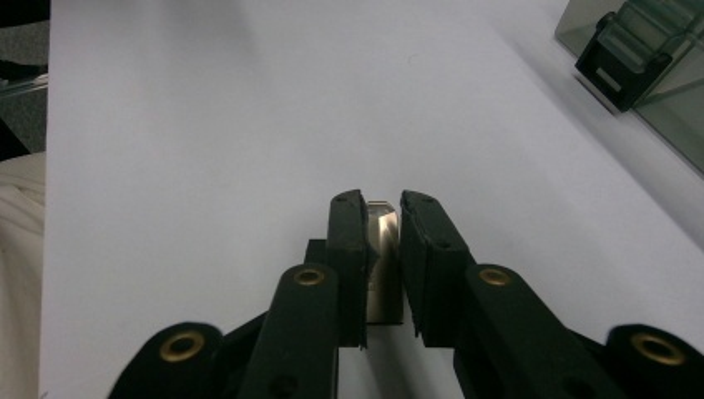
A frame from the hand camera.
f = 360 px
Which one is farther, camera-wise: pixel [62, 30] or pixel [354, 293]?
Pixel [62, 30] is more distant.
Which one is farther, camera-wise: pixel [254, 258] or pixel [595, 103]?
Pixel [595, 103] is more distant.
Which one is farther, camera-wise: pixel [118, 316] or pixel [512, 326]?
Pixel [118, 316] is more distant.
